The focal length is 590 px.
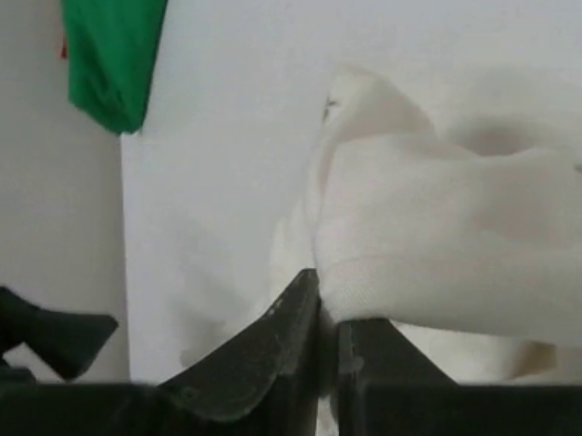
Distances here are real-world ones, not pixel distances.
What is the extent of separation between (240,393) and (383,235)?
8.1 centimetres

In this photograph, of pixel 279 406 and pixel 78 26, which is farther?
pixel 78 26

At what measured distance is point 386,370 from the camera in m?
0.09

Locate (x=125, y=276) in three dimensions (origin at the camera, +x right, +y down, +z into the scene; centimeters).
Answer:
(-24.4, 8.7, 90.5)

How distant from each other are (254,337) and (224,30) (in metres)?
0.46

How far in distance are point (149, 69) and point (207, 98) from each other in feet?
0.55

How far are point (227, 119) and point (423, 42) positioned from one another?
259mm

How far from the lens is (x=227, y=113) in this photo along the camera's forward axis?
0.53 meters

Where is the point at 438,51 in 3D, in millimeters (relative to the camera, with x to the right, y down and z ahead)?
(74, -84, 290)

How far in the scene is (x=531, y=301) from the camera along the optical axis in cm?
15.2

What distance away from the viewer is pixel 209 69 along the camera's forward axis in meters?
0.55

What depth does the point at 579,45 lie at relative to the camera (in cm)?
22.0

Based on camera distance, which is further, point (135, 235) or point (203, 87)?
point (135, 235)

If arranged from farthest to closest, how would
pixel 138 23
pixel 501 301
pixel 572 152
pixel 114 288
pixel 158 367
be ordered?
pixel 114 288
pixel 158 367
pixel 138 23
pixel 572 152
pixel 501 301

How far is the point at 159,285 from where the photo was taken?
29.45 inches

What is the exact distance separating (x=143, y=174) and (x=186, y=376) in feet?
2.33

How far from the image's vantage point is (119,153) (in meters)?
0.88

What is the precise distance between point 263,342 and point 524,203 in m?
0.10

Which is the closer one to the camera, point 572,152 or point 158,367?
point 572,152

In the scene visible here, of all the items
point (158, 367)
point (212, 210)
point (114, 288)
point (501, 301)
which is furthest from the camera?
point (114, 288)

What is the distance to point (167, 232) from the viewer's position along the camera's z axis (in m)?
0.70

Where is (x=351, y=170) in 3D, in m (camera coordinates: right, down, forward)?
(0.017, -0.014, 0.167)

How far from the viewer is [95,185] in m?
0.87
